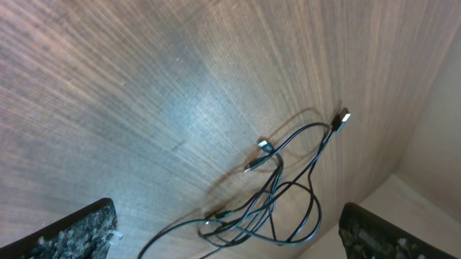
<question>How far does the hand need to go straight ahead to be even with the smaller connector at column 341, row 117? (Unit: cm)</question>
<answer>roughly 19.8cm</answer>
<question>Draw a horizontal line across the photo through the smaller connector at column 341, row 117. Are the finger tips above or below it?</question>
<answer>below</answer>
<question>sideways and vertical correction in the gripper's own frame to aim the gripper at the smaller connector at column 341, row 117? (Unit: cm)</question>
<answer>right: 13.9cm / down: 4.2cm</answer>
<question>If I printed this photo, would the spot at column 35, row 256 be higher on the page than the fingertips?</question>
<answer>no</answer>
